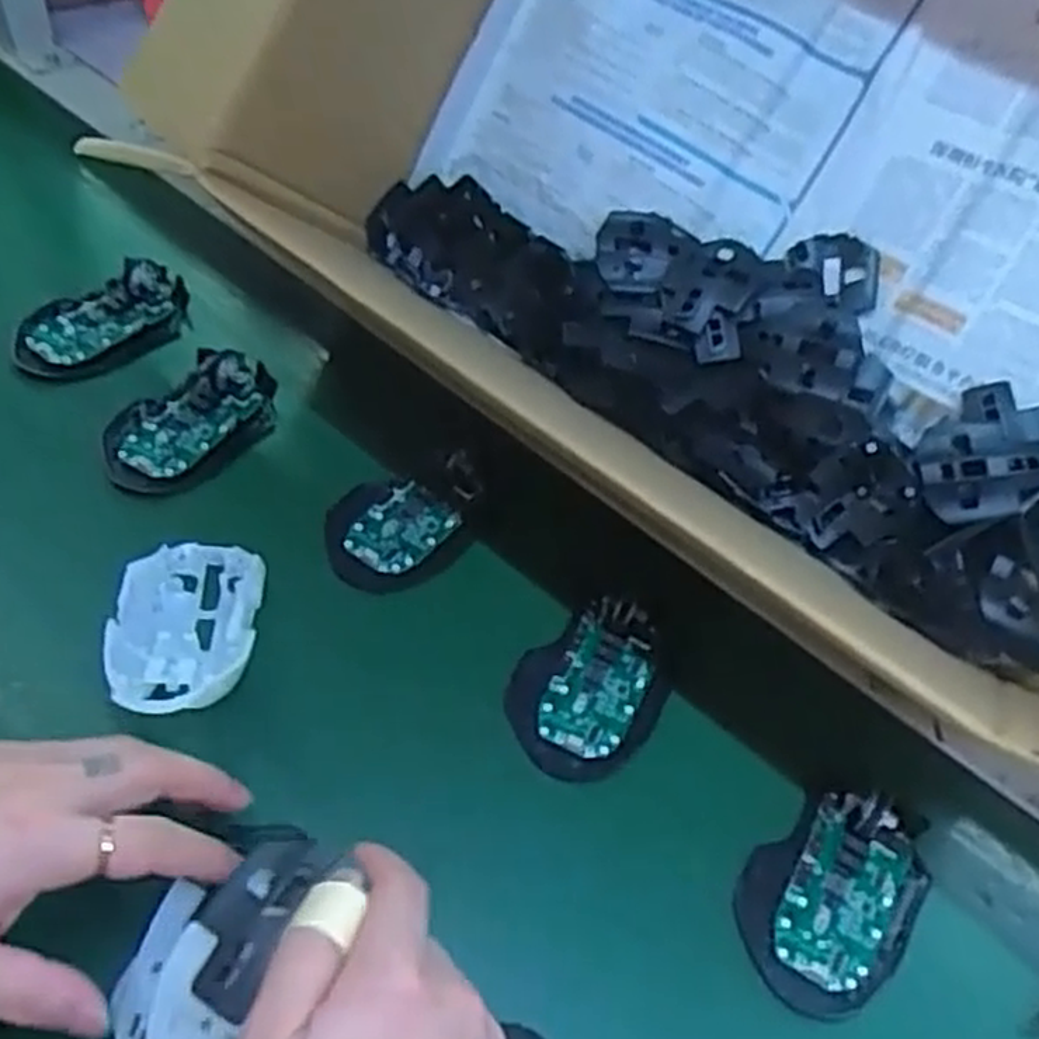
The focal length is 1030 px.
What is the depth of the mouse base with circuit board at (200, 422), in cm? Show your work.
Edge pixels: (112, 482), (266, 367)
Real size ≈ 11.9 cm
Size in the image = sqrt((266 - 112)^2 + (482 - 367)^2) = 192 px
Depth = focal length * real size / size in the image = 1030 * 11.9 / 192 = 63.8 cm
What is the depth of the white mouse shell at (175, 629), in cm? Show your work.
Edge pixels: (184, 542), (184, 711)
Real size ≈ 8.5 cm
Size in the image = 711 - 542 = 169 px
Depth = focal length * real size / size in the image = 1030 * 8.5 / 169 = 51.8 cm
